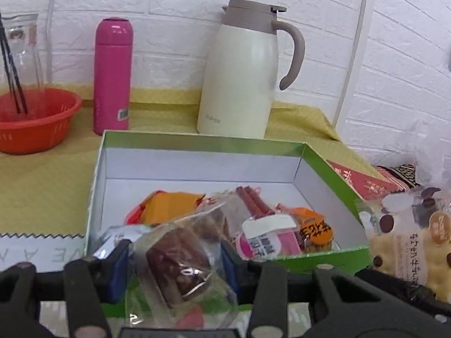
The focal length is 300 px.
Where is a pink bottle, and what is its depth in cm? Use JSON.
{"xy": [112, 74], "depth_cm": 46.7}
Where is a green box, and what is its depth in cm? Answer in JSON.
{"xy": [326, 170], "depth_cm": 36.1}
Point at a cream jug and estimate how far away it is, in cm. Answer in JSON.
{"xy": [242, 70], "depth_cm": 47.7}
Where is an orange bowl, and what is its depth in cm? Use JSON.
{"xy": [28, 125], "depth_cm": 37.4}
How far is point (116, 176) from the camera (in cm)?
39.0
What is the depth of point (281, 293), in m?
0.08
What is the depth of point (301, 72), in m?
0.62
